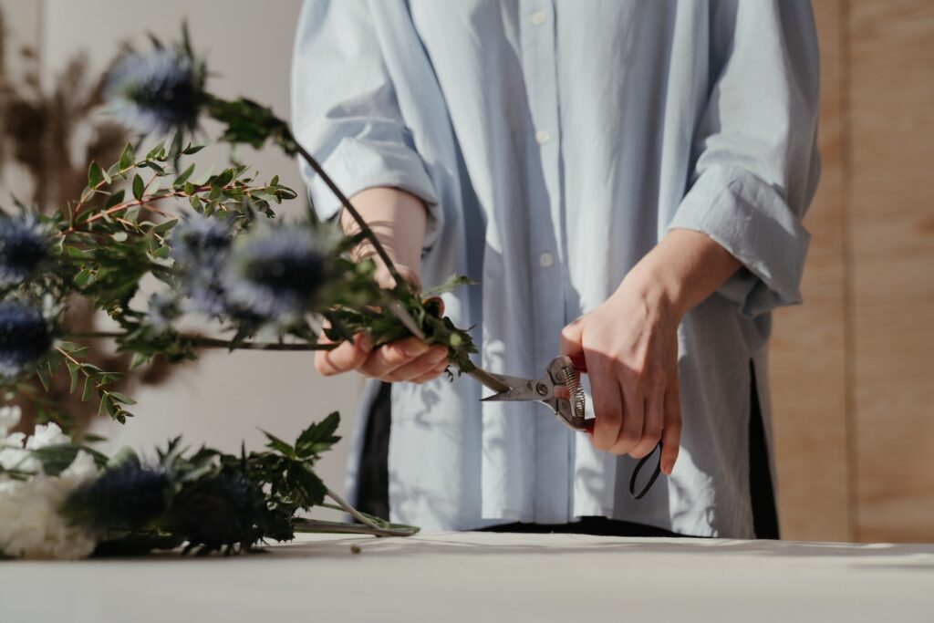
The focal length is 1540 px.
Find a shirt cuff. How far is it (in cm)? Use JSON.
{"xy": [748, 235], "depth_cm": 137.1}
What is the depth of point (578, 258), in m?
1.503
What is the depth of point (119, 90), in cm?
85.2
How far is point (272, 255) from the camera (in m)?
0.792
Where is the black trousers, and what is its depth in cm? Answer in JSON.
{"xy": [584, 526], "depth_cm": 148.0}
